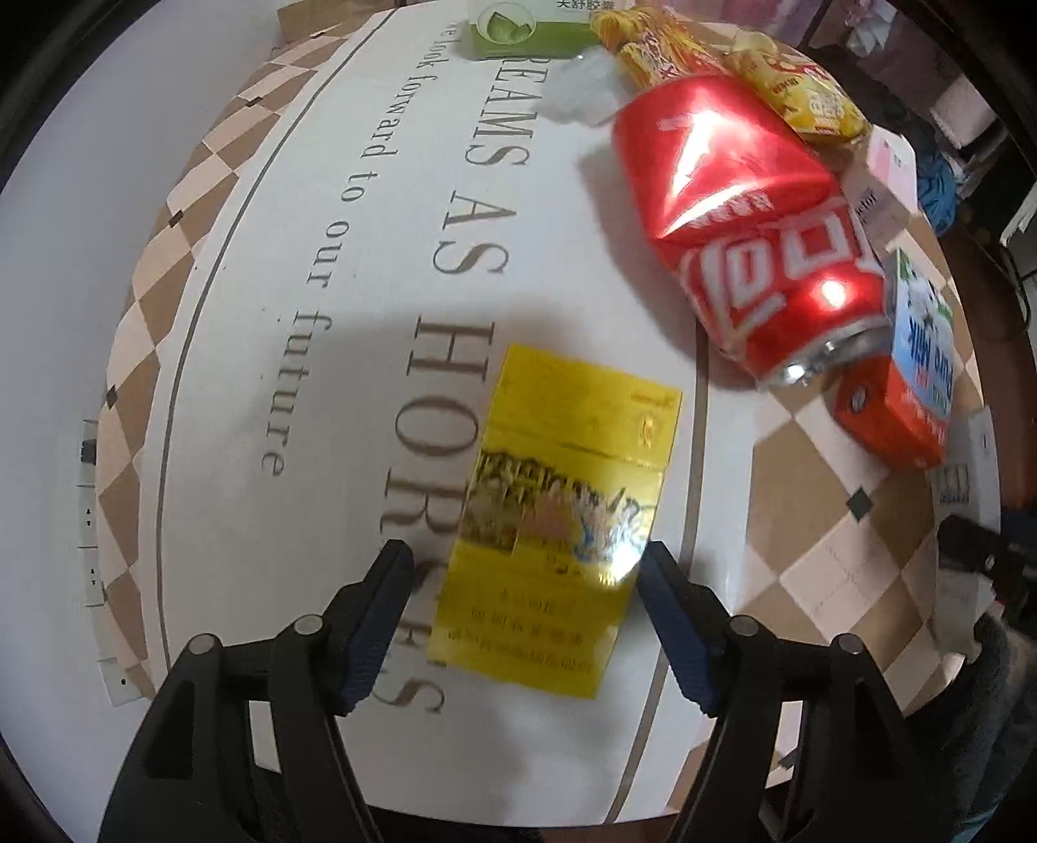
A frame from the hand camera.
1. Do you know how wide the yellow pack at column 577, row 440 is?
5.1 centimeters or so.
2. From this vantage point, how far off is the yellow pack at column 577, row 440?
Around 10.8 centimeters.
